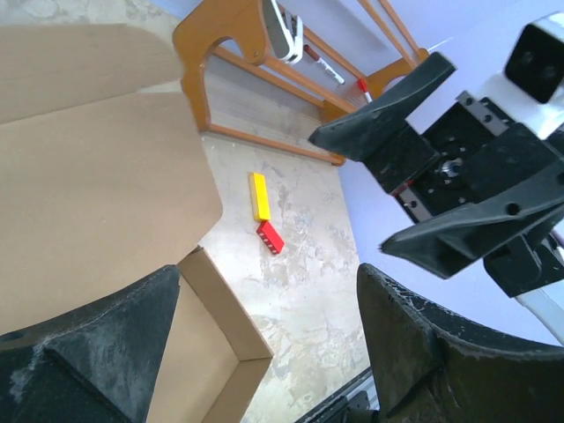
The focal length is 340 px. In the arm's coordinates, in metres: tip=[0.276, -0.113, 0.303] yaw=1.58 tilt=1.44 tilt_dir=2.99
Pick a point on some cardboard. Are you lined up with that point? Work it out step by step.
Cardboard: pixel (108, 189)
Spot straight below the gripper: (23, 345)
Error right in the image ≈ -0.004 m
Error up in the image ≈ 0.126 m
Image right, in the arm's axes = (cos(yaw), sin(yaw)) = (cos(1.58), sin(1.58)) = (-0.009, 1.000)
Image up, in the arm's axes = (-sin(yaw), cos(yaw)) = (-1.000, -0.009)
Move = error right * image right + error up * image up = -0.004 * (-0.009, 1.000) + 0.126 * (-1.000, -0.009) = (-0.126, -0.005) m
New position = tip + move = (0.276, -0.113) + (-0.126, -0.005) = (0.150, -0.118) m
Length of the move = sqrt((-0.126)^2 + (-0.005)^2) = 0.126 m
Lined up (within 0.02 m)? 0.126 >= 0.02, so no
